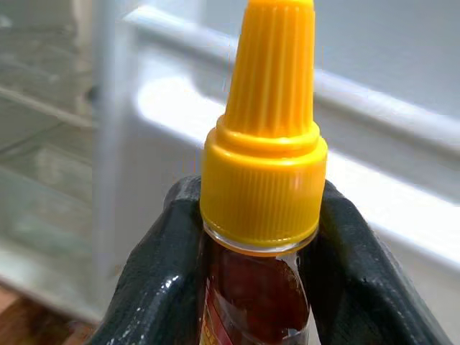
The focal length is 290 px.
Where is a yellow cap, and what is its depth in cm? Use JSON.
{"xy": [264, 159], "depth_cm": 5.6}
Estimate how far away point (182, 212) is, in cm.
6.7
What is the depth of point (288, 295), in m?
0.069
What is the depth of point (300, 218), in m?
0.060
